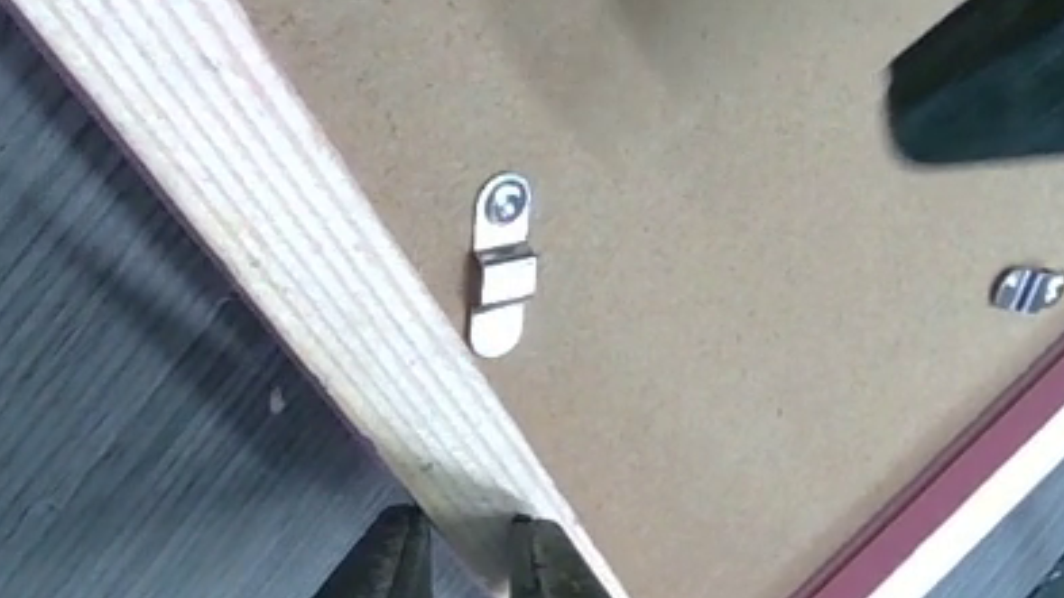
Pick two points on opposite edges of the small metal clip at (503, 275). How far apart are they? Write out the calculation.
Actual span: about 2.3 cm
Opposite edges: (501, 356), (507, 175)
Span in the image = sqrt((507 - 501)^2 + (356 - 175)^2) = 181 px
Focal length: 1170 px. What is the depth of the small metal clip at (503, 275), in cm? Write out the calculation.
Distance from the camera = focal length * actual span / span in the image = 1170 * 2.3 / 181 = 14.9 cm
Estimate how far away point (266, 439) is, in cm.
14.7
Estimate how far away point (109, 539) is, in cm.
14.1
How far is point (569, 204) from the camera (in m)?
0.146
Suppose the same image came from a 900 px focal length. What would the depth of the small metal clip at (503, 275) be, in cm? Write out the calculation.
Distance from the camera = focal length * actual span / span in the image = 900 * 2.3 / 181 = 11.4 cm
